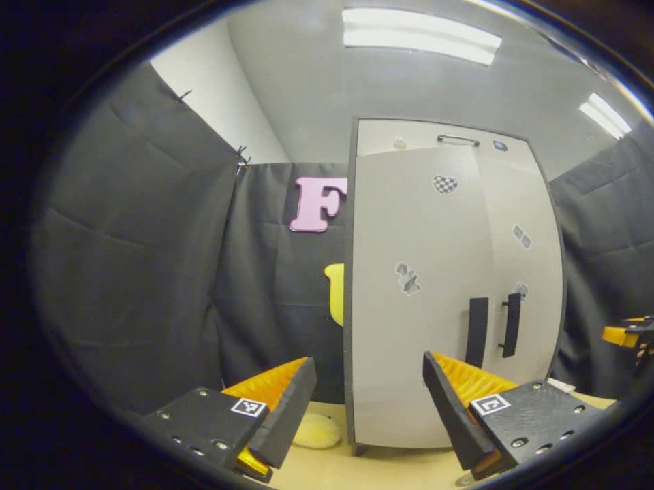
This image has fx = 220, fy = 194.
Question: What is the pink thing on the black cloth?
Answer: A letter F

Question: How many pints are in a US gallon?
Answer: Eight pints

Question: Length of the straight line joining the spot at column 311, row 175 and the cabinet at column 451, row 136?
Answer: The actual distance between the spot at column 311, row 175 and the cabinet at column 451, row 136 is close to 0.784 metres.

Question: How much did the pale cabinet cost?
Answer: I can't tell its price from the photo.

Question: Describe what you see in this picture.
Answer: A fisheye view shows two black and orange gripper fingers in front of a pale cabinet with stickers and handles, with black cloth and a pink letter behind it.

Question: Between the spot at column 234, row 213 and the spot at column 447, row 135, what's the distance?
Answer: The vector from the spot at column 234, row 213 to the spot at column 447, row 135 has a length of 0.954 metres.

Question: Of the spot at column 447, row 135 and the spot at column 234, row 213, which is a longer way from the camera?
Answer: Out of the spot at column 447, row 135 and the spot at column 234, row 213, the one further from the camera is the spot at column 234, row 213.

Question: Guess how far the cabinet at column 451, row 136 is from the lens.
Answer: The photo places the cabinet at column 451, row 136 at a depth of 0.412 metres.

